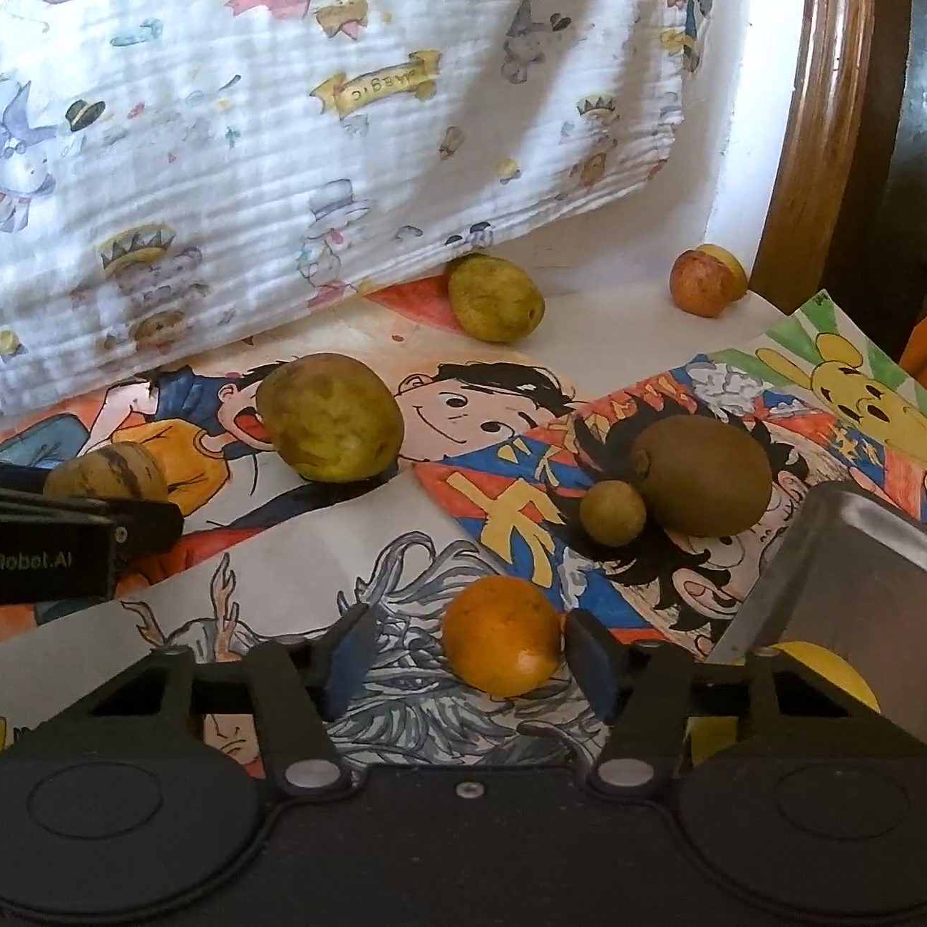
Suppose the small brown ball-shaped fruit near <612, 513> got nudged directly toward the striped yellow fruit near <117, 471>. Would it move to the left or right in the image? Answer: left
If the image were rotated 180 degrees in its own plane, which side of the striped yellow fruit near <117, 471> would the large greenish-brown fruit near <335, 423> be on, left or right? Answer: left
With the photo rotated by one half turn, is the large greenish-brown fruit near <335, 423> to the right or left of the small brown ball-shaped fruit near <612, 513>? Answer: right
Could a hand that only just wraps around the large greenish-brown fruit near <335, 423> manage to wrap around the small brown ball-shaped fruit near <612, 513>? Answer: yes
